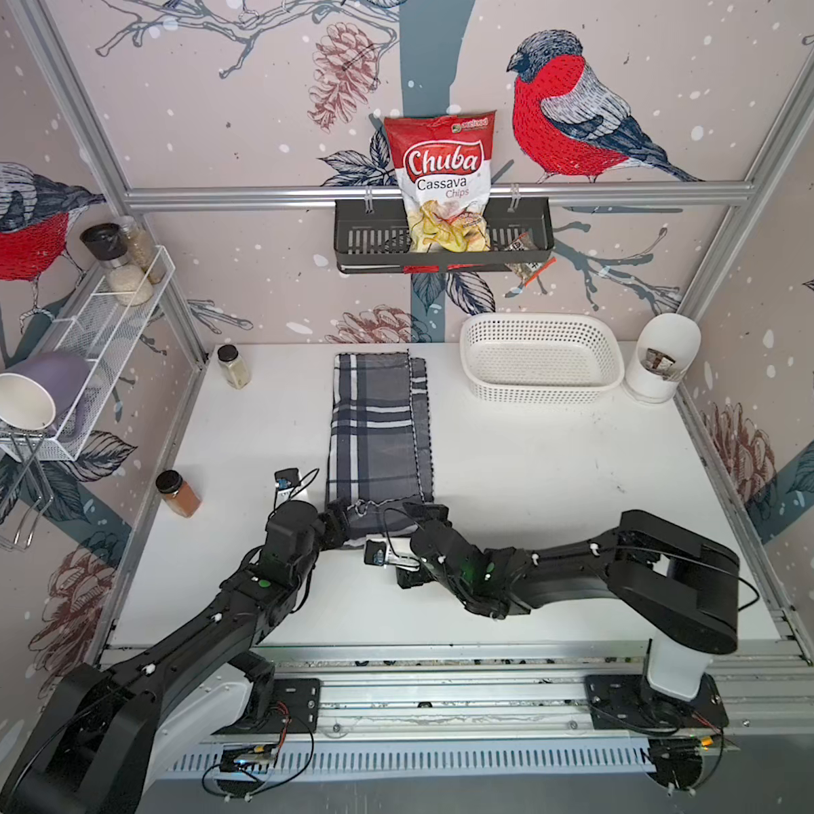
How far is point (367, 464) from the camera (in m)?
1.02
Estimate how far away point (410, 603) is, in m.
0.86
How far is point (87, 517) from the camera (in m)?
0.87
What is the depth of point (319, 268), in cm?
111.8
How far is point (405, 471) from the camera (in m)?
1.01
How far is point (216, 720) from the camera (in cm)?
59.2
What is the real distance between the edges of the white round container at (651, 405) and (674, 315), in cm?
20.4
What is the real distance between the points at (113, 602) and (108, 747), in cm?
58.9
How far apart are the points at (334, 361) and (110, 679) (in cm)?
83.2
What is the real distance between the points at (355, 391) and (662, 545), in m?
0.77
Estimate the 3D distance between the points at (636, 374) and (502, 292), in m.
0.35
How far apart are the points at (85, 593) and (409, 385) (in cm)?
73.2
